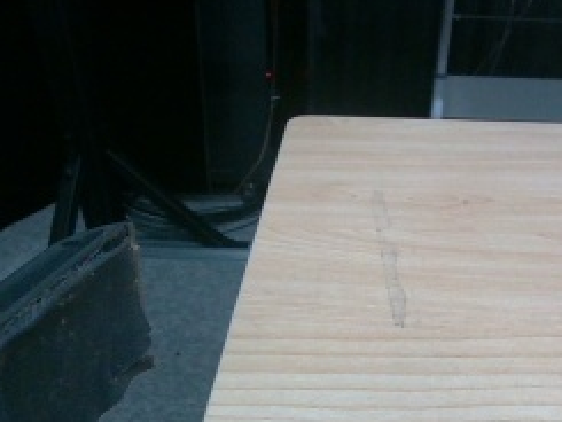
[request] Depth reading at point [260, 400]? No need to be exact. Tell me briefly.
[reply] Around 8 inches.
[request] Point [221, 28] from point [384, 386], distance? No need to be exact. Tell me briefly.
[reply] Close to 47 inches.
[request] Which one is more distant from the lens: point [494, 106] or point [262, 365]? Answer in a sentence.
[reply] Point [494, 106] is the more distant one.
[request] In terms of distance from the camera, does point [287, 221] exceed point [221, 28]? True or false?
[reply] False.
